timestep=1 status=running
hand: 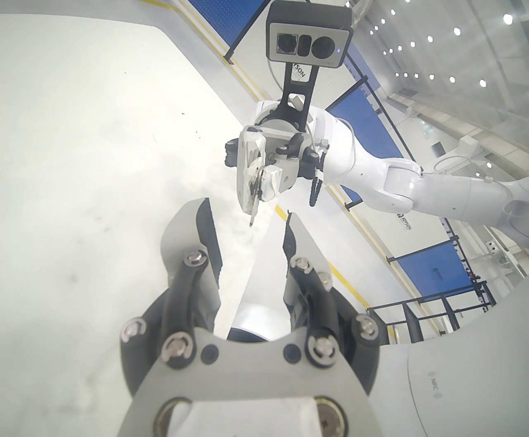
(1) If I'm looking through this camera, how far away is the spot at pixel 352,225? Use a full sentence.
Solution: The camera sees the spot at pixel 352,225 at a depth of 3192 mm.
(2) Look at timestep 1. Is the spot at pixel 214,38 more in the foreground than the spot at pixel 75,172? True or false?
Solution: false
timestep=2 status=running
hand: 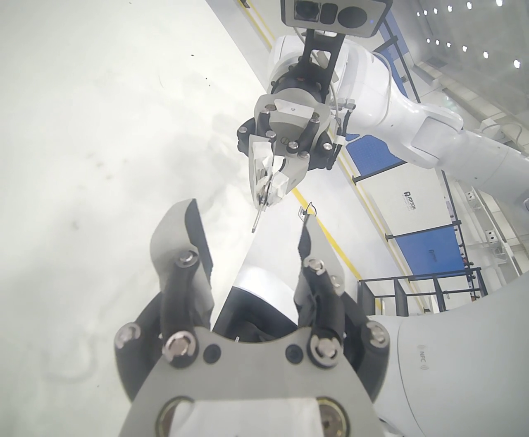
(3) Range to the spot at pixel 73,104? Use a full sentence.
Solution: The spot at pixel 73,104 appears at a camera distance of 212 mm.
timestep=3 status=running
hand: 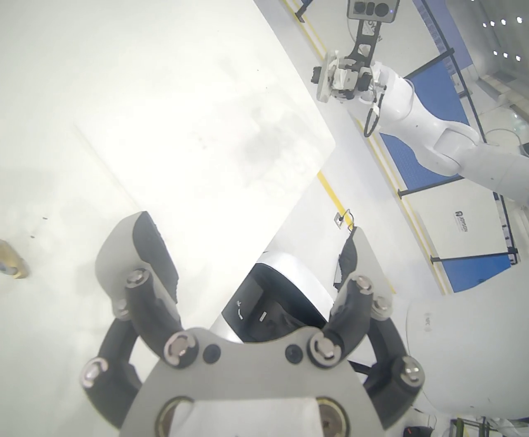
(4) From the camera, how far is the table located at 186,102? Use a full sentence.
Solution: The table located at 186,102 appears at a camera distance of 356 mm.
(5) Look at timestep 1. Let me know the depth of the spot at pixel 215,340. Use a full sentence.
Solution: The z-distance from the camera to the spot at pixel 215,340 is 62 mm.
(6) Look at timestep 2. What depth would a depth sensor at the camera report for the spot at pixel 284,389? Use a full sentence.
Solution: In camera coordinates, the spot at pixel 284,389 has a depth of 53 mm.
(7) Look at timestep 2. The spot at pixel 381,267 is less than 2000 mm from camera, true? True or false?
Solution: false
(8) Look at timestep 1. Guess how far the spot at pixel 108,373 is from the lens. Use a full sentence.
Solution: Seen from the camera, the spot at pixel 108,373 lies at a depth of 185 mm.
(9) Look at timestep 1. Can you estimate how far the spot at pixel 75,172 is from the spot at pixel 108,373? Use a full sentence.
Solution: distance from the spot at pixel 108,373 to the spot at pixel 75,172 is roughly 234 mm
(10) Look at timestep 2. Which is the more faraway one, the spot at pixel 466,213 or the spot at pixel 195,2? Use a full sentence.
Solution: Measured from the camera, the farther of the spot at pixel 466,213 and the spot at pixel 195,2 is the spot at pixel 466,213.
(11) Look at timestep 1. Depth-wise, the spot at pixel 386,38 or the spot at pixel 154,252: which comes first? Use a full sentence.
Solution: Out of the spot at pixel 386,38 and the spot at pixel 154,252, closest to the camera is the spot at pixel 154,252.
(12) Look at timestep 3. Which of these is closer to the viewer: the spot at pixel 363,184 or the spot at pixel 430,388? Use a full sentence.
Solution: Measured from the camera, the closer of the spot at pixel 363,184 and the spot at pixel 430,388 is the spot at pixel 430,388.
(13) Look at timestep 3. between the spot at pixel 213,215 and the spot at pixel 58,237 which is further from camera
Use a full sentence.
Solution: Of the pair the spot at pixel 213,215 and the spot at pixel 58,237, the one farther out is the spot at pixel 213,215.
